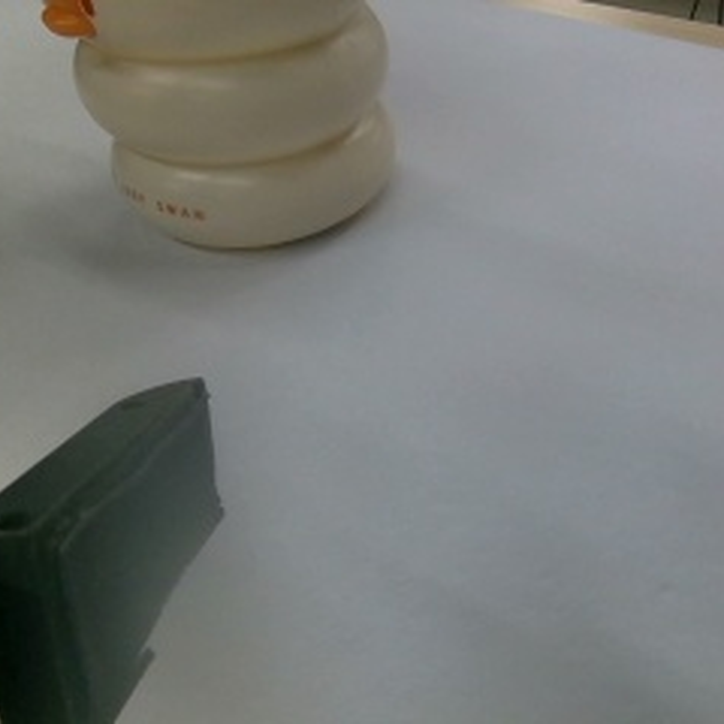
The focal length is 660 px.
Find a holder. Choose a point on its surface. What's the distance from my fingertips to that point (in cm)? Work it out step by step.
Where the fingertips would meet: pixel (500, 399), depth ≈ 11.2 cm
Holder: pixel (248, 122), depth ≈ 19.3 cm
Forward = object depth - fingertip depth = 19.3 - 11.2 = 8.1 cm
Right of the fingertips ≈ -6.8 cm
Down from the fingertips ≈ -7.7 cm
Total distance = √(forward² + right² + down²) = √(8.1² + (-6.8)² + (-7.7)²) = 13.1 cm
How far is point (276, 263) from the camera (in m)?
0.225
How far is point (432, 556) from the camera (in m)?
0.146
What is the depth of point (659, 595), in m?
0.139
